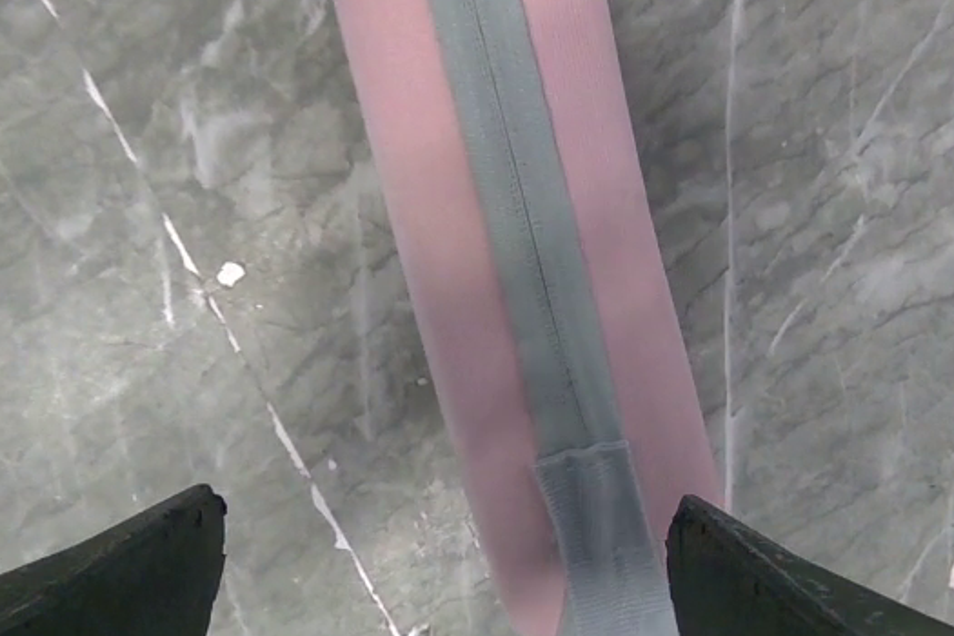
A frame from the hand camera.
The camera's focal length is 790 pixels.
Prompt: I need to know whether the grey woven zip strip seen at (622,627) is less than 67 mm from the hand's fingertips.
Response: Yes.

